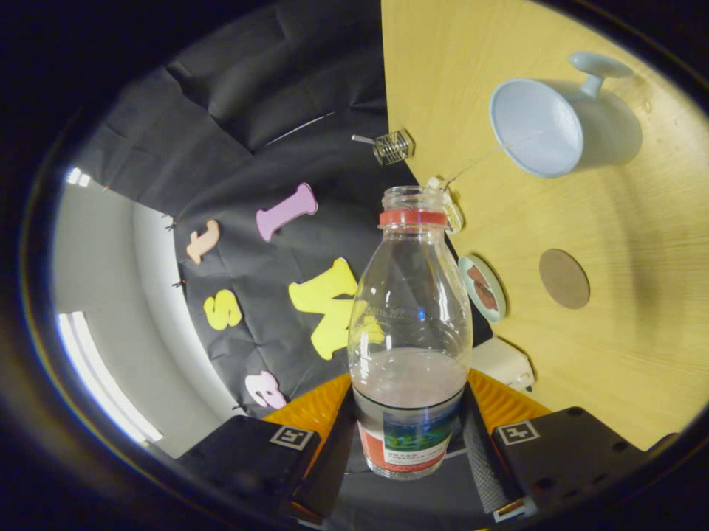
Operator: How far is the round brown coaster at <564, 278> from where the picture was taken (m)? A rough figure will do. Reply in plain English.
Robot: It's about 0.25m away.
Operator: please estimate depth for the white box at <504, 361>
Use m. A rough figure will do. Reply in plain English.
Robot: The white box at <504, 361> sits about 0.44m away.
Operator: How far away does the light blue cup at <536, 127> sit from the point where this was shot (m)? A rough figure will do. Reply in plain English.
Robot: 0.10m, roughly.
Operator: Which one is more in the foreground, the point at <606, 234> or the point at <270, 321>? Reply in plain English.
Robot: Should be the point at <606, 234>.
